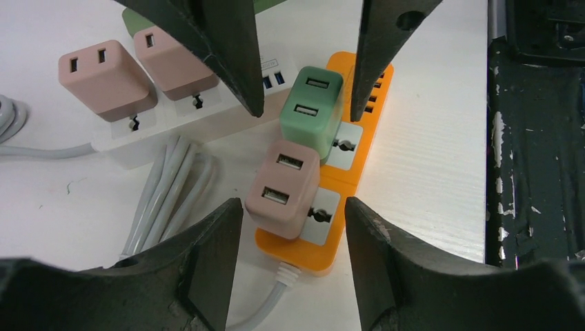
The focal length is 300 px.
Would the white power strip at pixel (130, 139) need a longer hook than the pink USB plug at pixel (283, 191) to pull it in to the camera? -> Yes
Someone behind the camera is looking at the pink USB plug at pixel (283, 191). Which way should they turn their head to see the white power strip, left or right? -> Left
If I rotate the picture 90 degrees clockwise, is the gripper below or above the white power strip? -> Below
